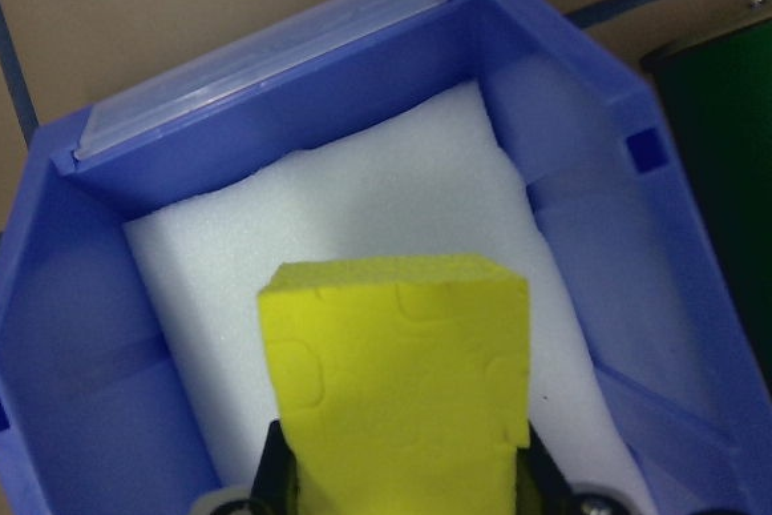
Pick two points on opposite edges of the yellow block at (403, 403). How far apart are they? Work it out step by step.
Real size ≈ 5.3 cm
Edges: (278, 403), (525, 403)
Apparent size = 525 - 278 = 247 px
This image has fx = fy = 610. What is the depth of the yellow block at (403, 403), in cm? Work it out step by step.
Depth = focal length × real size / apparent size = 610 × 5.3 / 247 = 13.1 cm
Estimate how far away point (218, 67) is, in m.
0.258
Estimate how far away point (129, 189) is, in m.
0.264
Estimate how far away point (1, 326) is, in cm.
18.3
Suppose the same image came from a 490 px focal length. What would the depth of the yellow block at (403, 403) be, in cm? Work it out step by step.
Depth = focal length × real size / apparent size = 490 × 5.3 / 247 = 10.5 cm
